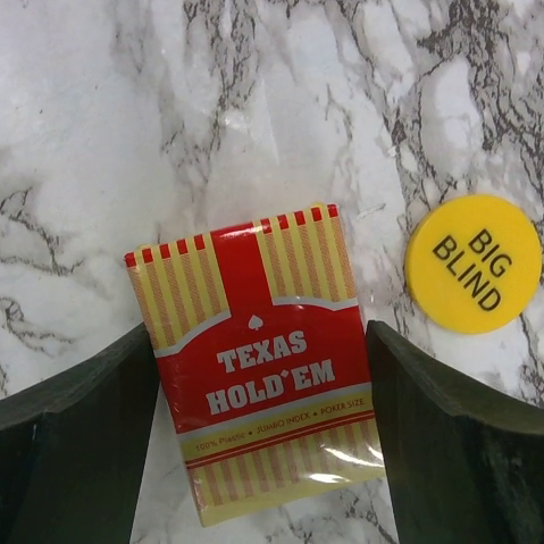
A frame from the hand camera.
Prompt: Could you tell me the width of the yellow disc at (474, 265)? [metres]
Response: Approx. 0.049 metres

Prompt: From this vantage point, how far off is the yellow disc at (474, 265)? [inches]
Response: Approx. 6.2 inches

